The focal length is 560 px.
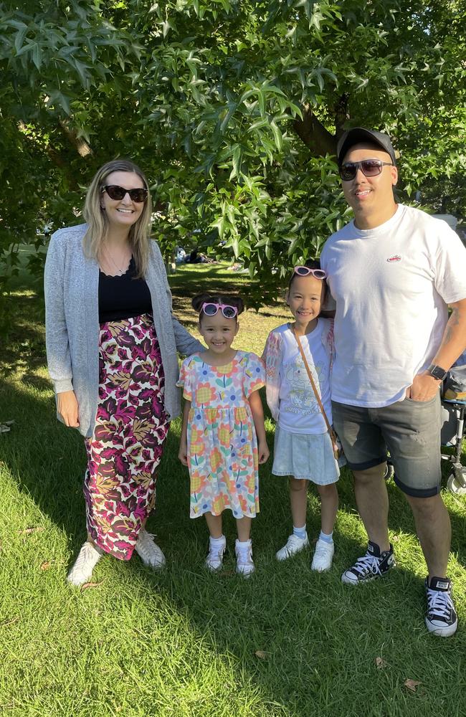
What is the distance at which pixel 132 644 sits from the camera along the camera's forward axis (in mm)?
2494

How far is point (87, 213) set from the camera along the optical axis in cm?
257

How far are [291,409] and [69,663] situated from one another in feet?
4.94

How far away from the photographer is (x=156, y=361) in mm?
2766

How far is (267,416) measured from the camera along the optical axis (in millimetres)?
5145

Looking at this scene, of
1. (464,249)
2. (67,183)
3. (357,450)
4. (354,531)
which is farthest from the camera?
(67,183)

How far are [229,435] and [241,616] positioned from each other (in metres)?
0.85

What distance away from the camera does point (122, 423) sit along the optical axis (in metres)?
2.77

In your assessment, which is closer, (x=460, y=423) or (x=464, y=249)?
(x=464, y=249)

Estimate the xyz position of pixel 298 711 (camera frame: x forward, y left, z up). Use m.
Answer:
(2.16, -0.25, -1.37)

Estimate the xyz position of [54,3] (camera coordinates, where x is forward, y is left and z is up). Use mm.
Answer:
(2645, 846, 1680)

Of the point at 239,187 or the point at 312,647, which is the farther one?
the point at 239,187

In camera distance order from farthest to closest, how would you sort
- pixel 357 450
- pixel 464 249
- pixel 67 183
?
pixel 67 183 → pixel 357 450 → pixel 464 249

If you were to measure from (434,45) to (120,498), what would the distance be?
484cm

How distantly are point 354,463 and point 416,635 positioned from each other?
2.59 feet

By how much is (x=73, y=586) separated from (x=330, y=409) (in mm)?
1600

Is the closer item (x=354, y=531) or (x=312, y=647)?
(x=312, y=647)

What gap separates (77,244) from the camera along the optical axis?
2.57m

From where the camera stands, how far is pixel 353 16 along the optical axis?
388 centimetres

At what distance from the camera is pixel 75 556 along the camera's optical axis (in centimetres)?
315

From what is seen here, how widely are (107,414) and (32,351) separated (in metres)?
5.86

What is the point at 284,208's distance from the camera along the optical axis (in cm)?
336

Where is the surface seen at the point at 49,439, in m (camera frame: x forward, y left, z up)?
(4.68, 1.54, -0.68)
